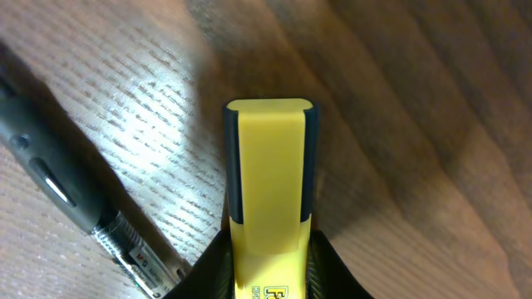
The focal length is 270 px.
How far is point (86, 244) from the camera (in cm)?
9.5
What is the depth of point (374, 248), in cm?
10.2
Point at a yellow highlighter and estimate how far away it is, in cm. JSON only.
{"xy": [270, 125], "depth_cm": 6.5}
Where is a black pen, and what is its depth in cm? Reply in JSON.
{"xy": [58, 174], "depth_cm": 7.1}
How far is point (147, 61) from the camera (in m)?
0.069
